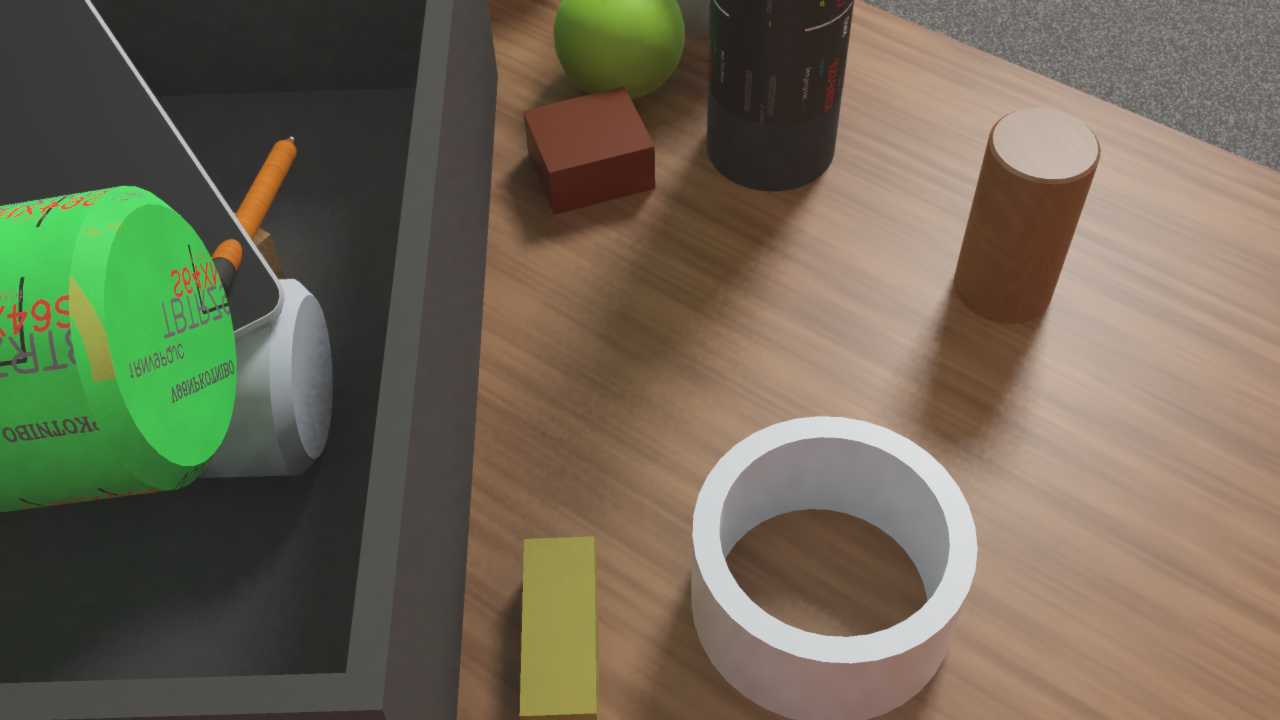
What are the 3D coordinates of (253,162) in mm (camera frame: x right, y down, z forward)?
(-180, -92, 621)

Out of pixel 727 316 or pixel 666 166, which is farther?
pixel 666 166

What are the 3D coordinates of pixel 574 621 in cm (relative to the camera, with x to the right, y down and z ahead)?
(-2.2, 8.9, 45.2)

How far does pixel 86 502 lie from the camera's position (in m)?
0.509

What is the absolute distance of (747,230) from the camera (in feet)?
1.942

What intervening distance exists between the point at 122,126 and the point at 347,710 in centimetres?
24.0

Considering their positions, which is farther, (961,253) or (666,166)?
(666,166)

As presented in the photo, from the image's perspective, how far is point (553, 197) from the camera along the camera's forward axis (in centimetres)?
59.2

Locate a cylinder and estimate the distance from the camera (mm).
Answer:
(1024, 213), 505 mm

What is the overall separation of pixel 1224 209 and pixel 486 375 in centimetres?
33.5

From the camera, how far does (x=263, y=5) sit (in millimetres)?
610

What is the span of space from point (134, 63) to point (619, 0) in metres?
0.234

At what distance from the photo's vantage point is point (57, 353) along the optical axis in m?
0.337

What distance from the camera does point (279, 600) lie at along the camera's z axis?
48.1 cm

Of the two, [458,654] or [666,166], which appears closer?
[458,654]

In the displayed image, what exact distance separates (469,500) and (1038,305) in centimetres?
24.5

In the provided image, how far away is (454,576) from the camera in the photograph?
1.512 feet

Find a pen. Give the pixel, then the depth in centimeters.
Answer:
(255, 207), 48.8 centimeters

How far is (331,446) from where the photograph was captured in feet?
1.713
